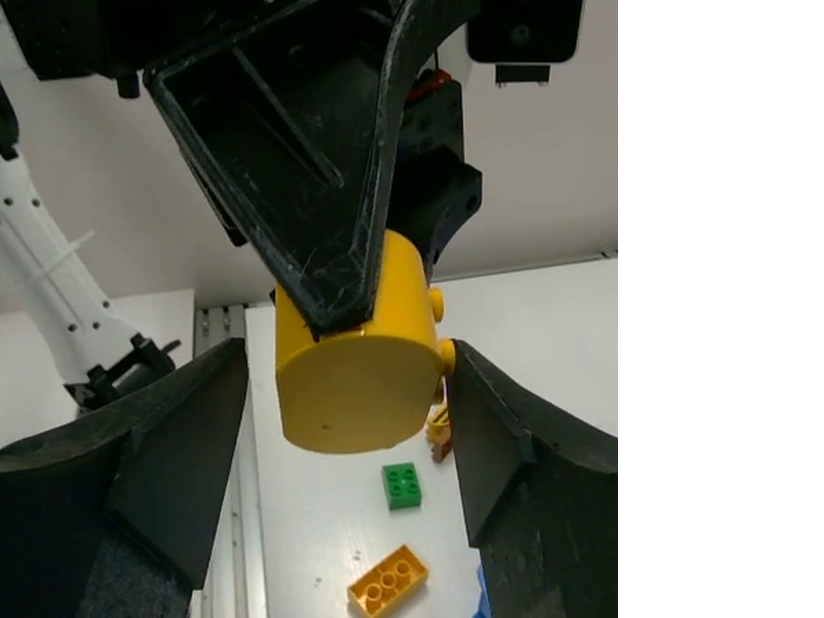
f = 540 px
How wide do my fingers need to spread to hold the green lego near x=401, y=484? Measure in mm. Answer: approx. 35 millimetres
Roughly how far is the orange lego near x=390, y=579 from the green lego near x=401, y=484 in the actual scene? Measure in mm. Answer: approx. 93 millimetres
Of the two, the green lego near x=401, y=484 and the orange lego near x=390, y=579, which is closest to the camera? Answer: the orange lego
